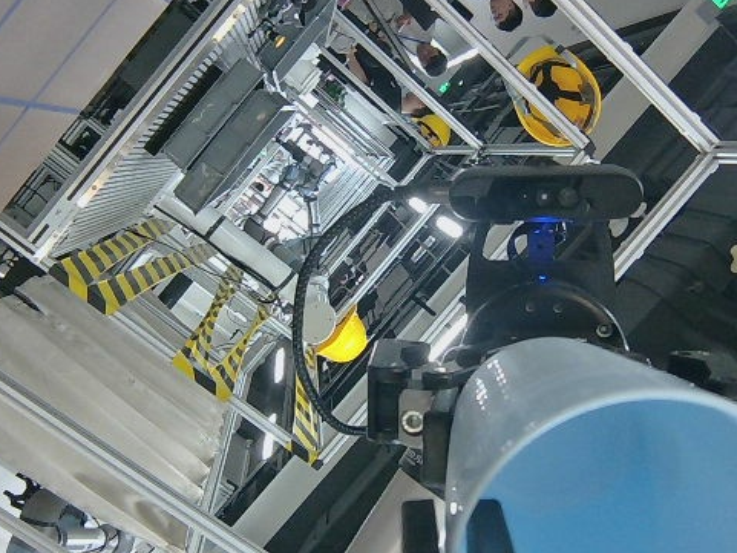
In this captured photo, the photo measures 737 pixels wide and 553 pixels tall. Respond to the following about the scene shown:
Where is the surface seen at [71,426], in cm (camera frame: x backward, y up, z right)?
(-151.8, -31.7, -62.5)

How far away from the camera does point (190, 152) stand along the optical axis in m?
2.09

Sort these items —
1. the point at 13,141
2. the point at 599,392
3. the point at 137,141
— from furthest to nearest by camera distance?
the point at 137,141
the point at 13,141
the point at 599,392

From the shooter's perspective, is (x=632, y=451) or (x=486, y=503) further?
(x=632, y=451)

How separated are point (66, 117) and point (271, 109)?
1.04 metres

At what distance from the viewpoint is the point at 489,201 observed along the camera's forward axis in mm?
286

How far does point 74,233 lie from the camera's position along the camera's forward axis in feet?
6.32

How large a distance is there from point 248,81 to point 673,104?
1.25 m

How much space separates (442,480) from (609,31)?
1212 mm

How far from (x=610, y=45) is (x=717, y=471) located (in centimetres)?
122.5

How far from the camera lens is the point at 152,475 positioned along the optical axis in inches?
61.00

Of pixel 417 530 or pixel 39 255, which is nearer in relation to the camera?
pixel 417 530

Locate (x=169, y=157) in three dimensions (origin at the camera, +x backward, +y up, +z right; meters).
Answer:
(-2.090, 0.346, -0.576)

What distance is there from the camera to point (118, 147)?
1741 millimetres

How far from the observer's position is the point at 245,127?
2.16 m

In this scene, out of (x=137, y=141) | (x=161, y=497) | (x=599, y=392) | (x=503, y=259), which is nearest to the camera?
(x=599, y=392)

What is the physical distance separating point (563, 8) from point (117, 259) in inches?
60.70

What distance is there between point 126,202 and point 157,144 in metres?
0.40

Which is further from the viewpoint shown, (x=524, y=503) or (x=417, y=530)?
(x=524, y=503)

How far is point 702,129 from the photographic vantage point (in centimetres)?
128.4

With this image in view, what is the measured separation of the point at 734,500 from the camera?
0.16 metres

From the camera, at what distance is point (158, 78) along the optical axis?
1.71m

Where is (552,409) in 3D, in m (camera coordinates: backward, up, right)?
(-0.135, -0.026, 0.035)
